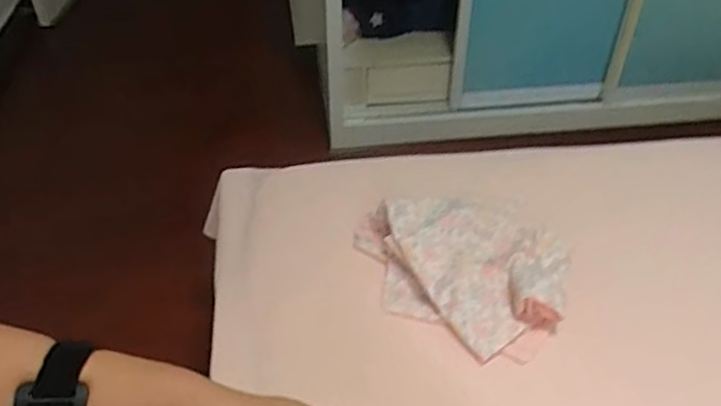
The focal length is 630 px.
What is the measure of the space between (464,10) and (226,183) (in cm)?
92.5

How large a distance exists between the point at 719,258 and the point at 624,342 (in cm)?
22.4

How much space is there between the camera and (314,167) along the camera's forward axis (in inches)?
46.76

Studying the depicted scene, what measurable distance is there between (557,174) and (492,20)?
2.605ft

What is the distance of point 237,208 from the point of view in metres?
1.160

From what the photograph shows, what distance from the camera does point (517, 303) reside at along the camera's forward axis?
927mm

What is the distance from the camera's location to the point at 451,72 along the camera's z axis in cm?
182.6

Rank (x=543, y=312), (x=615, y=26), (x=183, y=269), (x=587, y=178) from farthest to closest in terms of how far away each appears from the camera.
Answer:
(x=615, y=26), (x=183, y=269), (x=587, y=178), (x=543, y=312)

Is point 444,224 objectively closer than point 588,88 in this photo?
Yes

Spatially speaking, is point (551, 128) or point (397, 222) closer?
point (397, 222)

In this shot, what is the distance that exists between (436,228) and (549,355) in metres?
0.245

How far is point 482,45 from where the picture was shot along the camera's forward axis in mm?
1829

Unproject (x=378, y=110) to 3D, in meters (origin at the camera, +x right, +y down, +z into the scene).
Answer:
(0.053, -0.274, 1.873)

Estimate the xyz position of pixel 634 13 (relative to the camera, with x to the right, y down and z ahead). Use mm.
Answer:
(774, -537, 1783)

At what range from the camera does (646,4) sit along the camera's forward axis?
5.957 feet

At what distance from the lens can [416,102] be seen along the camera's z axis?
1.874 m

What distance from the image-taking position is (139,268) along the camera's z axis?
1597 mm

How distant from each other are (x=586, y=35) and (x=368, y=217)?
3.744 ft

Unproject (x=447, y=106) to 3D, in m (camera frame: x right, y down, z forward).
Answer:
(0.261, -0.287, 1.884)

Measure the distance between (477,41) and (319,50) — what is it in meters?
0.529

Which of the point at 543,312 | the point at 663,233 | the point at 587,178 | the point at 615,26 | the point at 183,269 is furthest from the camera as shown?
the point at 615,26

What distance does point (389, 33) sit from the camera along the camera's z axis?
1.817 metres

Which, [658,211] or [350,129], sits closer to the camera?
[658,211]
